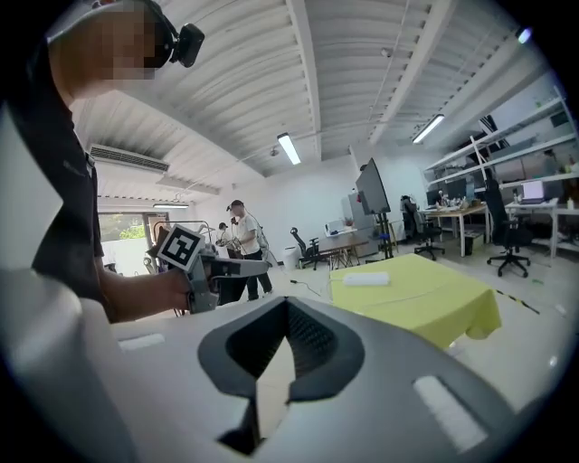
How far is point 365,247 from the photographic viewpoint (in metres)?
2.990

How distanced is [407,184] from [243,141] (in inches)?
165.33

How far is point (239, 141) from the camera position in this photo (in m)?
2.251

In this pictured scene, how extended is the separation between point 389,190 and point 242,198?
4.327 meters

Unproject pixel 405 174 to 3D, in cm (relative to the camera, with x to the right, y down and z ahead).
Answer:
(322.7, -154.4, 294.8)

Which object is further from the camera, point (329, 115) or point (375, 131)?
point (375, 131)

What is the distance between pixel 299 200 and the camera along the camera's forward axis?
12.505ft

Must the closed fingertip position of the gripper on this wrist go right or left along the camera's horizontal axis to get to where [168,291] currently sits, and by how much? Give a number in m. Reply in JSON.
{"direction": "left", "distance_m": 0.207}

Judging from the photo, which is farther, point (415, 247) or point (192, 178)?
point (192, 178)

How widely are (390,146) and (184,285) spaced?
15.697ft

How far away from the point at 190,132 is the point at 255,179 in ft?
8.811

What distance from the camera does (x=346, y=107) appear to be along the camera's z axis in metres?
1.812

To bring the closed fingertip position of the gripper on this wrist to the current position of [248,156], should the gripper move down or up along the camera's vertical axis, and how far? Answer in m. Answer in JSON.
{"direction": "up", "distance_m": 1.534}

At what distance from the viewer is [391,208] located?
307.9cm

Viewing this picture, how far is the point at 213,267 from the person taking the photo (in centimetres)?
22.1

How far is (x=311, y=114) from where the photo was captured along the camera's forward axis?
187.1cm

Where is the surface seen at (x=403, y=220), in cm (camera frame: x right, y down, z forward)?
(295.0, -24.5, 290.5)

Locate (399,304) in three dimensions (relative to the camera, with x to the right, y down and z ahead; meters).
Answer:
(0.398, 0.270, 0.377)

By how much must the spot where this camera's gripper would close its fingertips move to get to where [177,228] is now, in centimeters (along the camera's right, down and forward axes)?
(-18.9, -5.5, 9.4)

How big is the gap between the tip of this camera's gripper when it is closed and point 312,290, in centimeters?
230.8

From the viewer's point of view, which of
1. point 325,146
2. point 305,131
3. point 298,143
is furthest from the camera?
point 325,146

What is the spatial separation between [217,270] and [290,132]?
292.6cm

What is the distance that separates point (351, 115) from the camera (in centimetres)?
203.8

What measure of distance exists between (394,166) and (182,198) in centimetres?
660.8

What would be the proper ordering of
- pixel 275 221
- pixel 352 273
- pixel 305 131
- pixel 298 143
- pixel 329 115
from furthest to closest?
1. pixel 275 221
2. pixel 298 143
3. pixel 305 131
4. pixel 329 115
5. pixel 352 273

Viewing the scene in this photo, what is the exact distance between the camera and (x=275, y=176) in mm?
3934

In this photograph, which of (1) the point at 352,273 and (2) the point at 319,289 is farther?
(2) the point at 319,289
